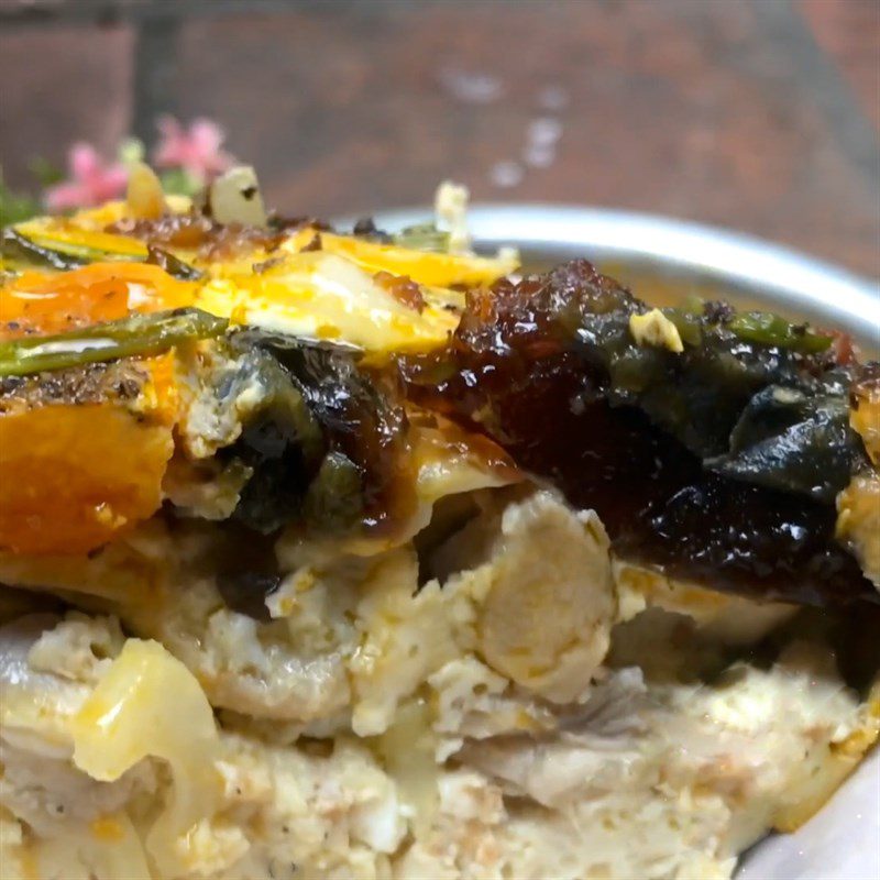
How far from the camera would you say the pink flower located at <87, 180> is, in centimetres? Looks like 39.2 cm.
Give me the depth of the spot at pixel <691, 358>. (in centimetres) Maybe 18.4 cm.
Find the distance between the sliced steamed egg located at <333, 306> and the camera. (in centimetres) It's roughly 19.1 cm from the lens.
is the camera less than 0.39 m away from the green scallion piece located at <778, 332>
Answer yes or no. Yes.
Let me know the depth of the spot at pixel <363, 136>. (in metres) It's about 0.501 m away.
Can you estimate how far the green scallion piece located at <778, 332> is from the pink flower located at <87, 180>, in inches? They're about 9.4 in apart.
